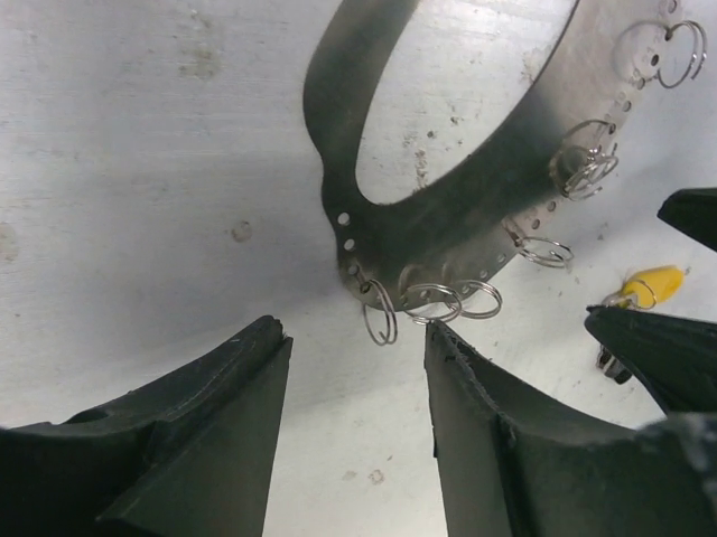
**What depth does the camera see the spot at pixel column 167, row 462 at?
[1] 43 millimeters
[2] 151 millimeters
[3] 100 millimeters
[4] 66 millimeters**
4

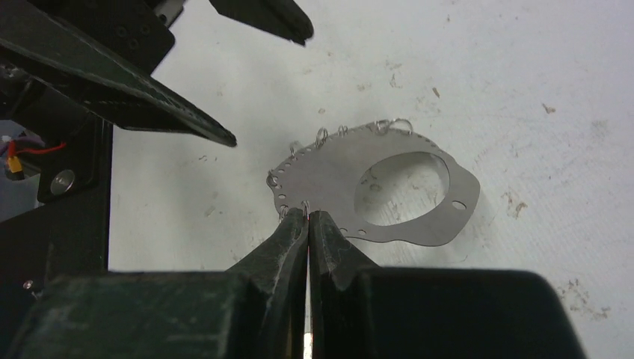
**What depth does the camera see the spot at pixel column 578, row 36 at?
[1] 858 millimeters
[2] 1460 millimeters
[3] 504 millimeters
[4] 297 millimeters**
4

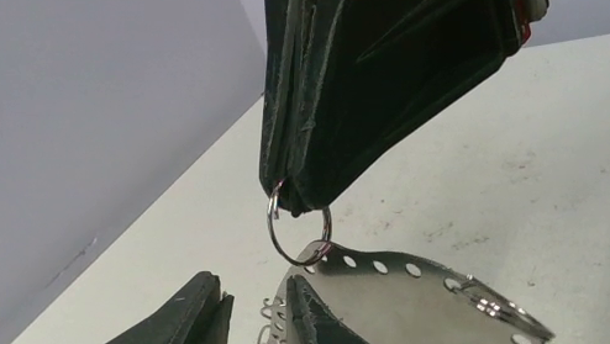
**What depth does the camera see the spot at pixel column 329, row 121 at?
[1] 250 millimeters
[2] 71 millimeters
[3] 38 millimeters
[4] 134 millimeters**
4

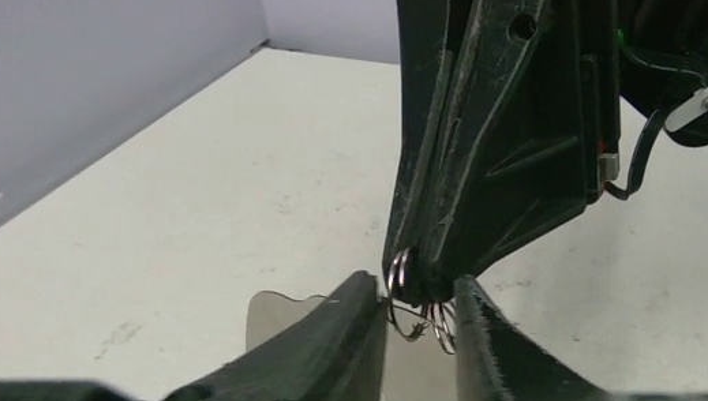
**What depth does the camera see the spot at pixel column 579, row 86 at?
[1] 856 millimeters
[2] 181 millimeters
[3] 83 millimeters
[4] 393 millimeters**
2

